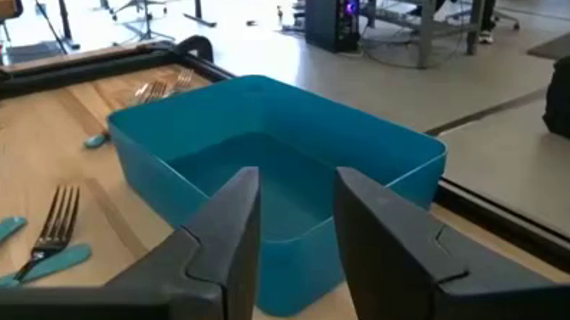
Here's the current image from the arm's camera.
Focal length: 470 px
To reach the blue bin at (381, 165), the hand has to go right.
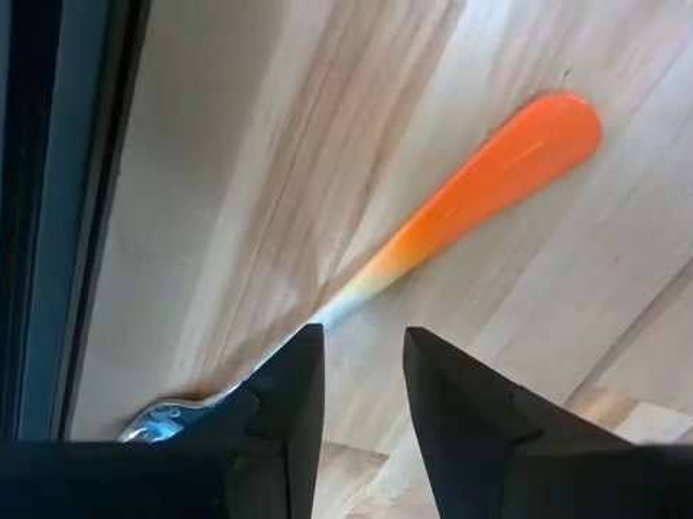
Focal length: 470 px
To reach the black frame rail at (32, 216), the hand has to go left.
